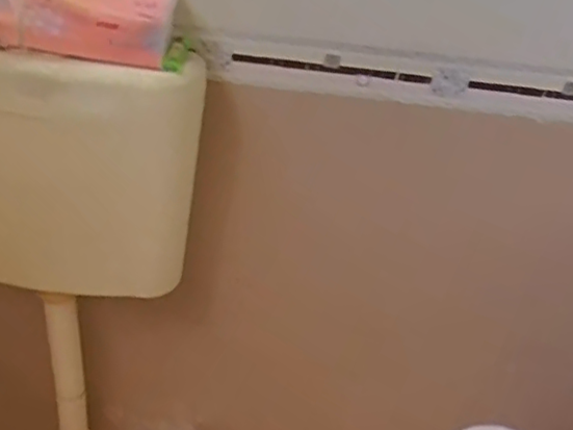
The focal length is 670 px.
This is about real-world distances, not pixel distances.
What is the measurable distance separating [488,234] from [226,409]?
0.562 m

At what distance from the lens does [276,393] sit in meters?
1.260

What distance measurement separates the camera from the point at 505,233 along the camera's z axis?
3.696 feet

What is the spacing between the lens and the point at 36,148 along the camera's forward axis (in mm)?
794

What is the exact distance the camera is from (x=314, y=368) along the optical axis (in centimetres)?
126.7

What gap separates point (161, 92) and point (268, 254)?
414 mm

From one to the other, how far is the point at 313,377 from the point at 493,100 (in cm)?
64.3

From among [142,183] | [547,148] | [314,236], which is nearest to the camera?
[142,183]

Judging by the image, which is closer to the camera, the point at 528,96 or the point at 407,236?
the point at 528,96

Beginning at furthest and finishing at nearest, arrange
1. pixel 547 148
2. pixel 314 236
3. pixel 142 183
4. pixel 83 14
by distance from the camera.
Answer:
1. pixel 314 236
2. pixel 547 148
3. pixel 142 183
4. pixel 83 14

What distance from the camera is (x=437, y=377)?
1.317 m

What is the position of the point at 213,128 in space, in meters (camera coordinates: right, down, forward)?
(-0.102, -0.121, 0.928)

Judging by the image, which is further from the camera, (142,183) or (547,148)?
(547,148)

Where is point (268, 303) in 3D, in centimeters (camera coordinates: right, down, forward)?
(-3.1, 15.1, 114.5)

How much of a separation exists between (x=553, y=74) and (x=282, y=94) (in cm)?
33.6

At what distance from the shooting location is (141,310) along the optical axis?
3.658ft

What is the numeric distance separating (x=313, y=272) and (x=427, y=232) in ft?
0.665

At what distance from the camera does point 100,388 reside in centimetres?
117.1

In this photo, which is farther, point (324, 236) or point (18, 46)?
point (324, 236)

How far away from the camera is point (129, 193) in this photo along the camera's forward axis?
33.02 inches

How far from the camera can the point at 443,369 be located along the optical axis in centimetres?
131.1

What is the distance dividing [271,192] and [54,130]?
1.188 ft

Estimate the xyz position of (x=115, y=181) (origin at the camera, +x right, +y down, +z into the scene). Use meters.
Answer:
(-0.215, -0.042, 0.827)
